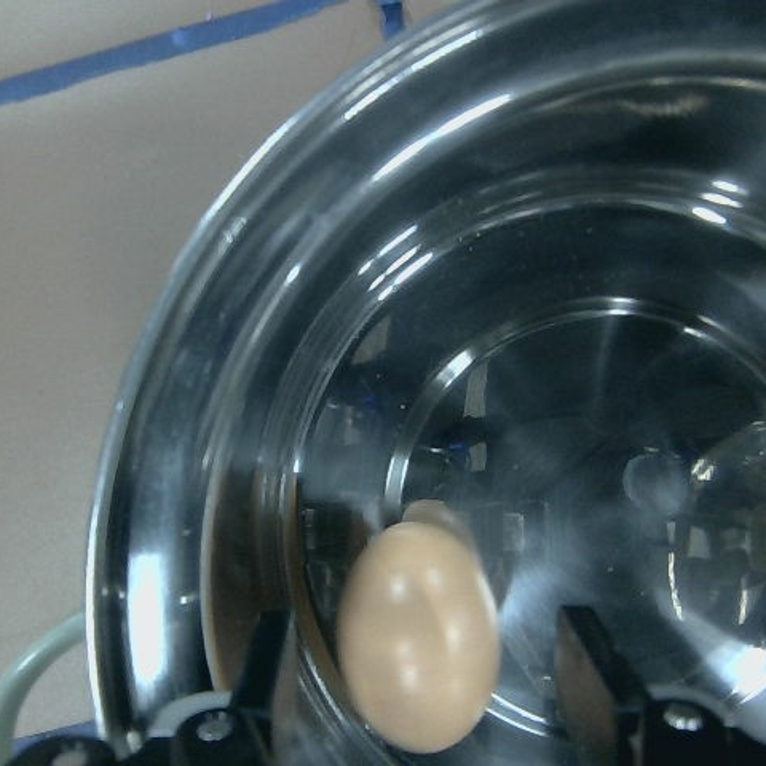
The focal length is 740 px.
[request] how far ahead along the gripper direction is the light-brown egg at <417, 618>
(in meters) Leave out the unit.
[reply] 0.026
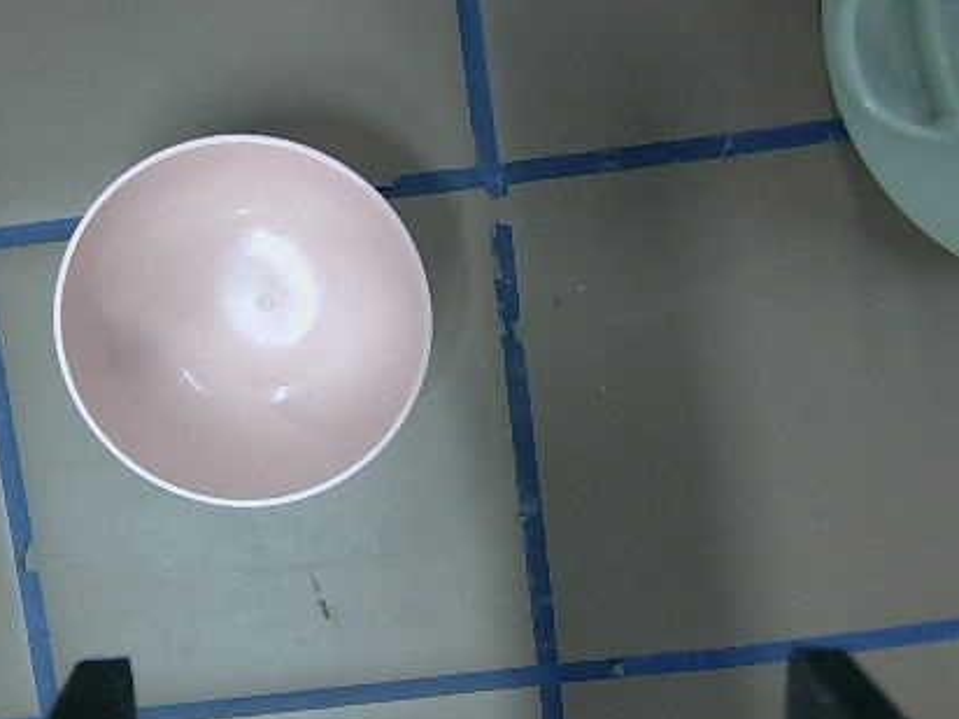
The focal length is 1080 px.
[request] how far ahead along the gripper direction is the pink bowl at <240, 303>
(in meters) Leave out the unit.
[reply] 0.330
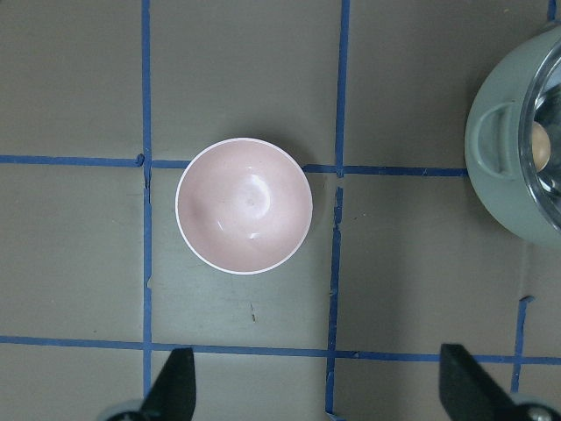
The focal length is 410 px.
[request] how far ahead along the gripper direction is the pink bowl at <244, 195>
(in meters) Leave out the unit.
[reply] 0.347
